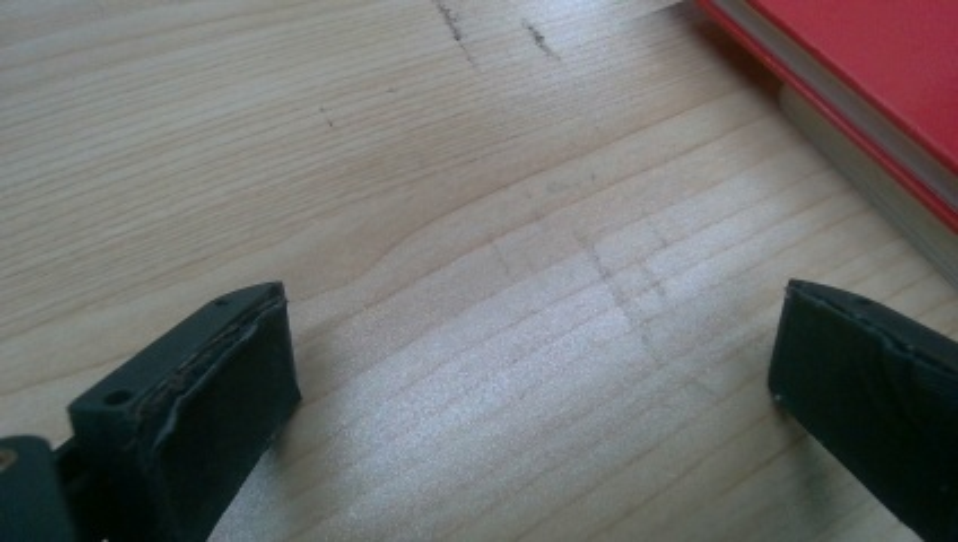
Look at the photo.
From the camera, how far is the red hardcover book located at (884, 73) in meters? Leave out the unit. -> 0.104
